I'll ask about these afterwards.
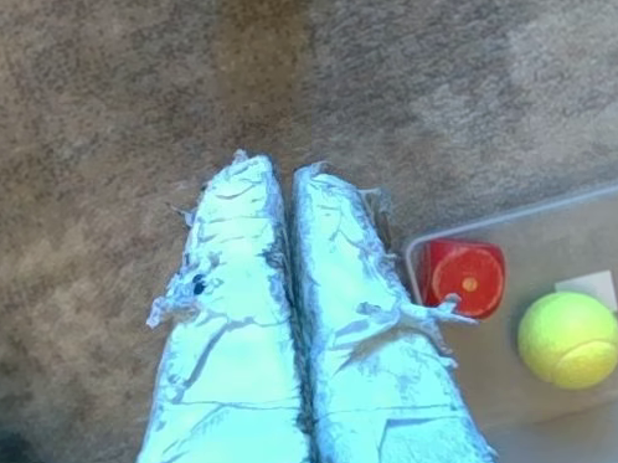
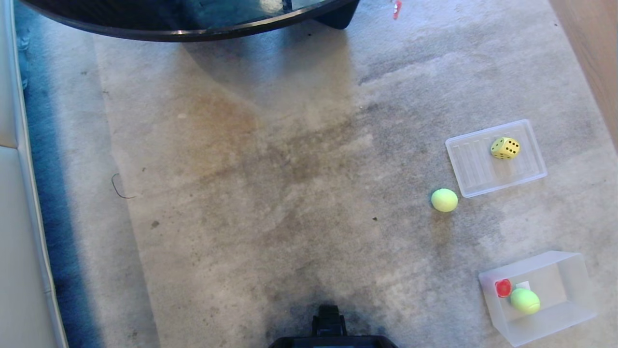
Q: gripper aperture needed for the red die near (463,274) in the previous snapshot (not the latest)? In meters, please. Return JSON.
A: {"answer_m": 0.058}
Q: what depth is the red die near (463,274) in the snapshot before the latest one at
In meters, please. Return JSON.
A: {"answer_m": 0.519}
